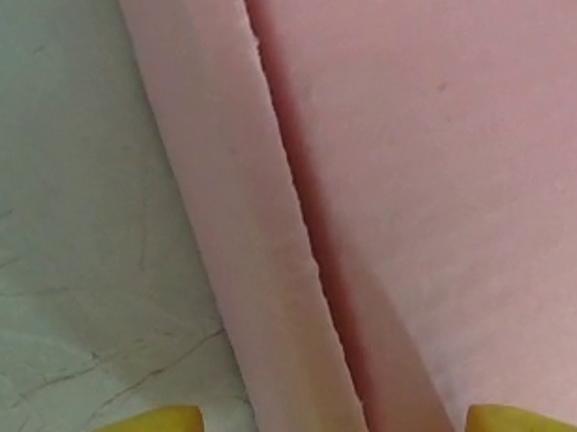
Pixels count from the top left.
Which of the point at column 362, row 245 and the point at column 19, row 43 is the camera farther from?
1) the point at column 19, row 43
2) the point at column 362, row 245
1
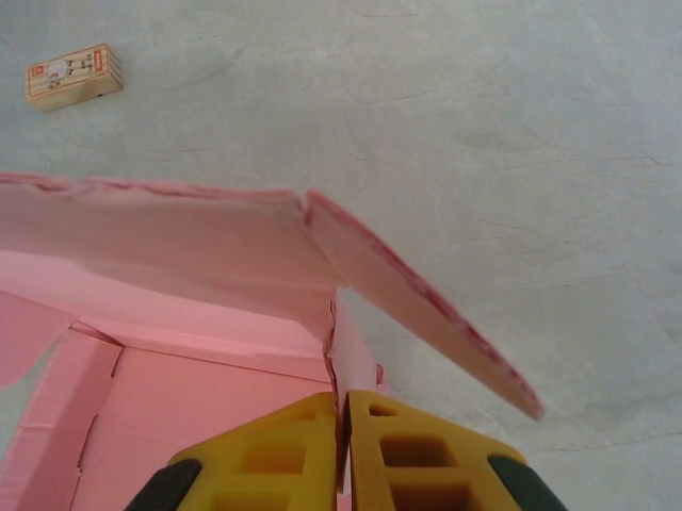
Which of the point at column 500, row 155 and the point at column 100, row 478 is the camera farther from?
1) the point at column 500, row 155
2) the point at column 100, row 478
1
